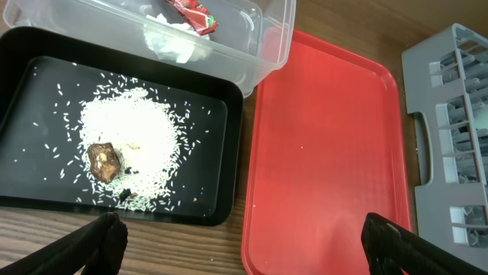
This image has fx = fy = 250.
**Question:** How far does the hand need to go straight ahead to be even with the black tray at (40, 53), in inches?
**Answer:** About 9.2 in along the axis.

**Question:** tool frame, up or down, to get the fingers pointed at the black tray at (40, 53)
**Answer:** The gripper should go up.

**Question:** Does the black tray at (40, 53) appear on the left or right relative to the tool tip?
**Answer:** Should be left.

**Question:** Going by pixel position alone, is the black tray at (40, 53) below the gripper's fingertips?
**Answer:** No.

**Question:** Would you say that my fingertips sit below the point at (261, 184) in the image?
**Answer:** Yes.

